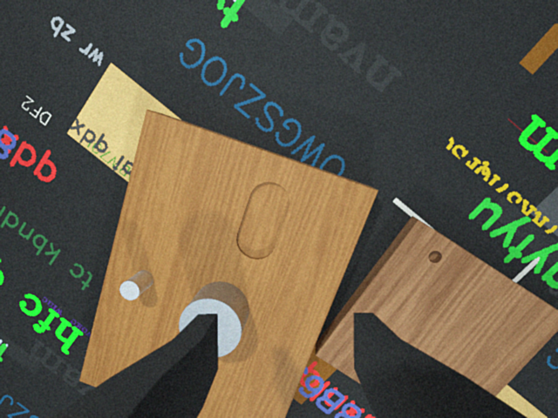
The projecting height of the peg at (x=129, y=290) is 0.8 inches.
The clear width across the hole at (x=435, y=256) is 0.3 inches.
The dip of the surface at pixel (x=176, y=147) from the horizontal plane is 0°.
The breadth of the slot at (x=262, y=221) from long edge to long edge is 1.0 inches.
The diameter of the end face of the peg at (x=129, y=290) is 0.5 inches.
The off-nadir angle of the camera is 11°.
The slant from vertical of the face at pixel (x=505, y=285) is 90°.
